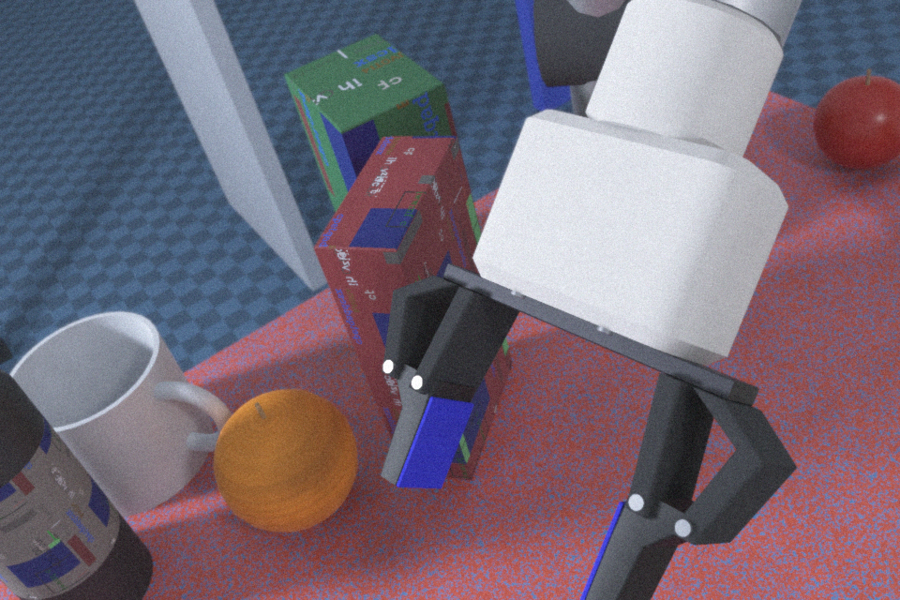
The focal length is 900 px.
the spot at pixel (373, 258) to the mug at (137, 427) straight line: 0.189 m
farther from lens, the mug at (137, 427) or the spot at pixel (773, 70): The mug at (137, 427)
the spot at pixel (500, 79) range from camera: 2.566 m
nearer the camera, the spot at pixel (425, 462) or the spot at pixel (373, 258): The spot at pixel (425, 462)
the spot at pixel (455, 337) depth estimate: 0.305 m
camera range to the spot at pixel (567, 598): 0.416 m
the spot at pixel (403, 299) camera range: 0.322 m
